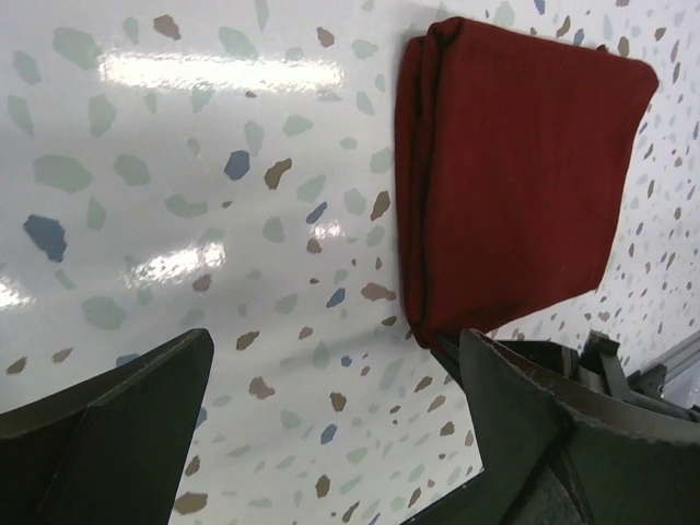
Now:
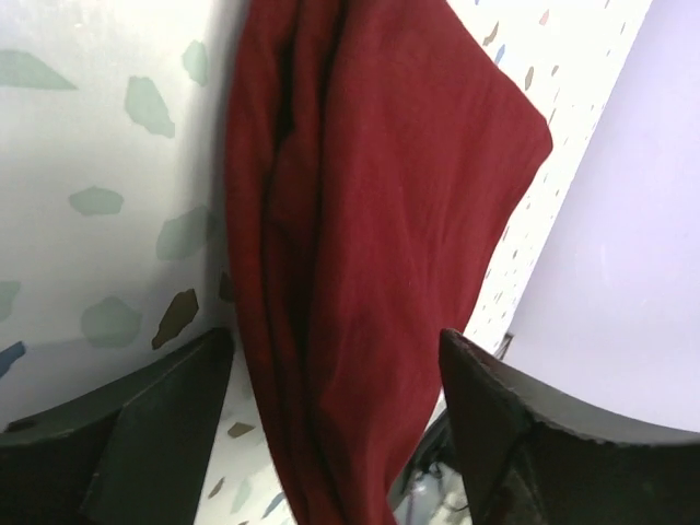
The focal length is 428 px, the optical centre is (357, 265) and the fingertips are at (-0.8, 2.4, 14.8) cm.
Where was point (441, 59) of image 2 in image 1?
[512, 59]
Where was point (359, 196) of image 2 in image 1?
[455, 141]
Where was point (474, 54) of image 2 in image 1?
[545, 47]
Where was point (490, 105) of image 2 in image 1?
[575, 72]
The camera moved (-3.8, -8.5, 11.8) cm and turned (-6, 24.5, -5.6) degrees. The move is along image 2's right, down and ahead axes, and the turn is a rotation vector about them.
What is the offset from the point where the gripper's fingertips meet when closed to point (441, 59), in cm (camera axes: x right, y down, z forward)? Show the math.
Same point in image 1: (512, 59)
Lens distortion: small
With the camera's turn undone = (512, 59) rotated by (6, -24.5, 5.6) degrees = (347, 24)
Parallax in x = 347 - 441 = -94 px
Pixels from centre = 347 - 357 = -10 px
Depth = (focal length × move right - pixels from centre × move ahead) / parallax = (428 × (-3.8) - (-10) × 11.8) / (-94) = (-1626.4 - (-118)) / (-94) = -1508.4 / (-94) = 16.0 cm
Right of the camera = (x - centre x) × depth / focal length = (441 - 357) × 16.0 / 428 = 3.1 cm
Down from the camera = (y - centre y) × depth / focal length = (59 - 265) × 16.0 / 428 = -7.7 cm
Offset = (right, down, depth) - fingertips = (3.1, -7.7, 16.0) - (-0.8, 2.4, 14.8) = (3.9, -10.1, 1.2) cm
Would the fingertips close on that exact spot? no
